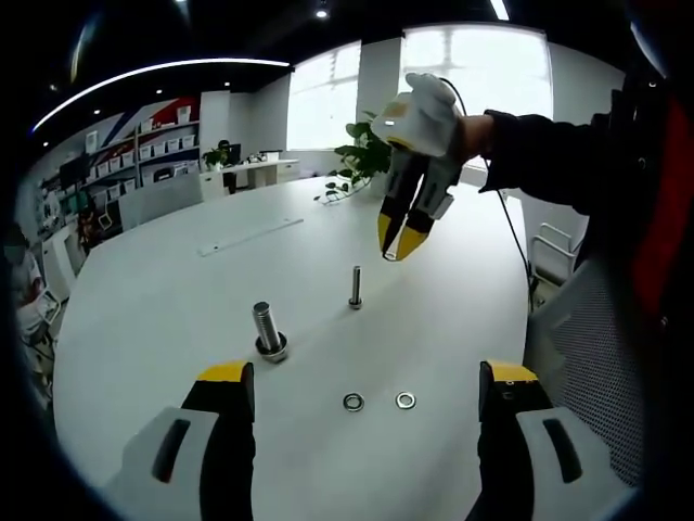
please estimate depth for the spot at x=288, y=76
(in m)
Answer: 3.275 m
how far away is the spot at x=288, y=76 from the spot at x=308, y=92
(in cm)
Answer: 91.3 cm
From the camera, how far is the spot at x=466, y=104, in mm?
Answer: 1837 mm
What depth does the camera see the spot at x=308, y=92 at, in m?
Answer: 3.149 m
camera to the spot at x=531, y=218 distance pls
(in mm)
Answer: 1816 mm
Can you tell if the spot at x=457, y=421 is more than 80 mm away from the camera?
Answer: yes
